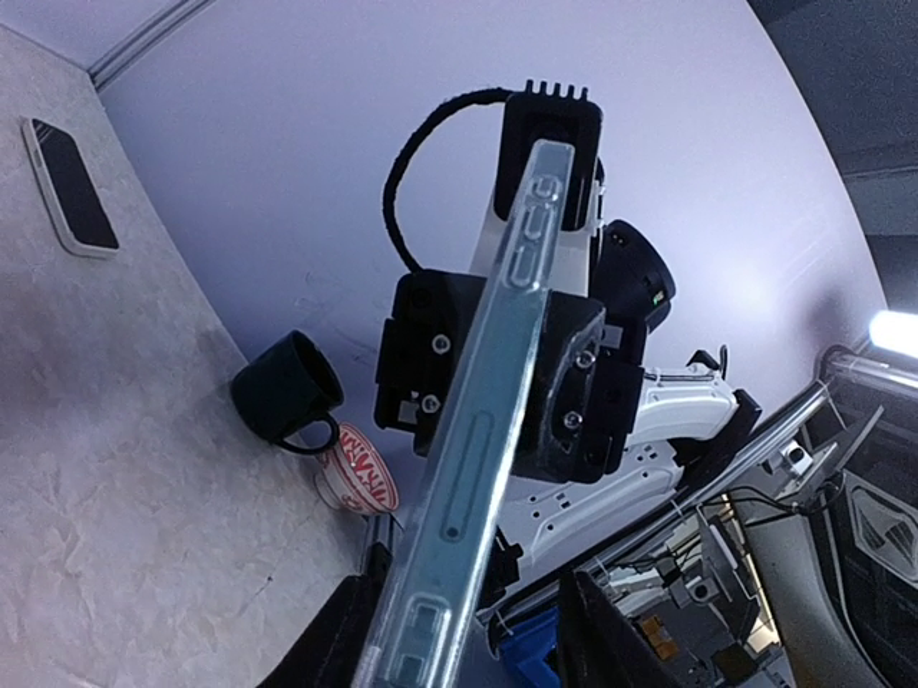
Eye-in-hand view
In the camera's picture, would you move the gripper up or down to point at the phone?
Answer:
up
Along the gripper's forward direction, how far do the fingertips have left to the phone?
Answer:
280 millimetres
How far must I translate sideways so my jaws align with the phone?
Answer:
left by 314 millimetres
